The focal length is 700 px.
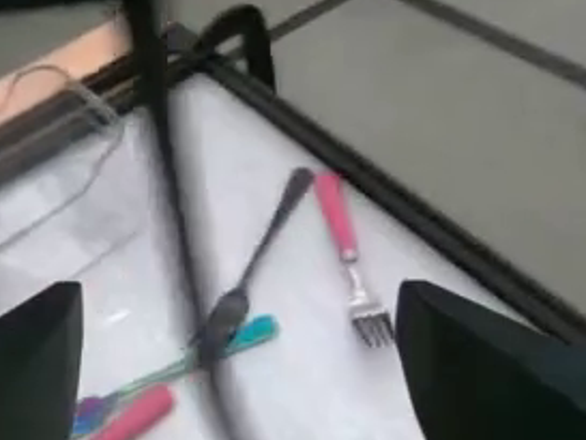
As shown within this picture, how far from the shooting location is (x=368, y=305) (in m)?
0.53

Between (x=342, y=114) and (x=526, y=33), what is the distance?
59.4 centimetres

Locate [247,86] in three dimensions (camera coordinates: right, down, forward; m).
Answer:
(-0.048, -0.137, 0.711)

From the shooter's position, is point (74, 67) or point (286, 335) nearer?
point (286, 335)

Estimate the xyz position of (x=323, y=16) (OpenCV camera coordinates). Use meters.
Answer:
(0.092, -0.674, 2.314)

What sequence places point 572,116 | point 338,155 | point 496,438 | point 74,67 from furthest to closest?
point 572,116
point 74,67
point 338,155
point 496,438

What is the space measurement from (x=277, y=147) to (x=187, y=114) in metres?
0.11

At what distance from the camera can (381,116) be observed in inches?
76.85

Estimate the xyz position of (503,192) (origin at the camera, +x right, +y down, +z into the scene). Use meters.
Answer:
(0.478, -0.068, 1.721)

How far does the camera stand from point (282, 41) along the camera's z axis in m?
2.25

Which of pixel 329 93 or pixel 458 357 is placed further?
pixel 329 93

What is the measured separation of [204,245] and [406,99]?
4.872 ft

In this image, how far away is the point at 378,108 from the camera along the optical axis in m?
1.97

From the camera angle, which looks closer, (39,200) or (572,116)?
(39,200)

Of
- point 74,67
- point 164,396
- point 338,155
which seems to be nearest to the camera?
point 164,396

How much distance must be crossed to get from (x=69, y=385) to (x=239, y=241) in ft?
1.63

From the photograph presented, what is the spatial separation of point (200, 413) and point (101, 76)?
1.376 feet

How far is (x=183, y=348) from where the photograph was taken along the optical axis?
0.53 metres

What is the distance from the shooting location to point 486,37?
6.940 ft

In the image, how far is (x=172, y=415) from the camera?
49.4 cm

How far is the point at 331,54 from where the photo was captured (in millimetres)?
2168

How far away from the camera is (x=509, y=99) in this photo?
1.93 meters

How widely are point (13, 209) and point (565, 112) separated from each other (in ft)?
5.15
